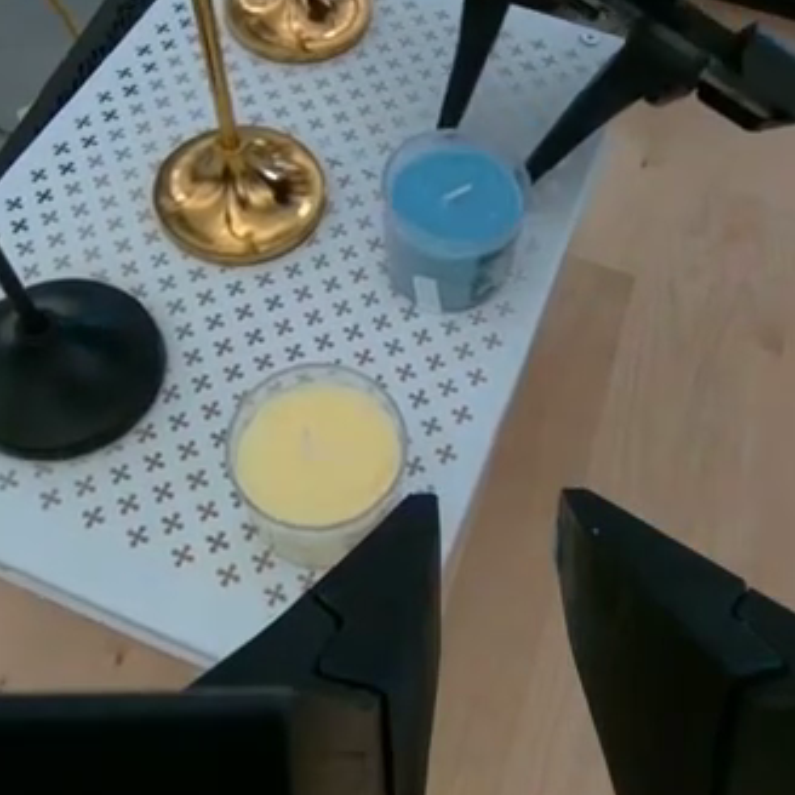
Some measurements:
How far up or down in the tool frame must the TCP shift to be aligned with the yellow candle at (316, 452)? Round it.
down by 4 cm

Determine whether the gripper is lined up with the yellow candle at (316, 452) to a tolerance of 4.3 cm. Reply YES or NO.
NO

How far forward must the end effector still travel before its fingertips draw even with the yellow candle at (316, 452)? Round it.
10 cm

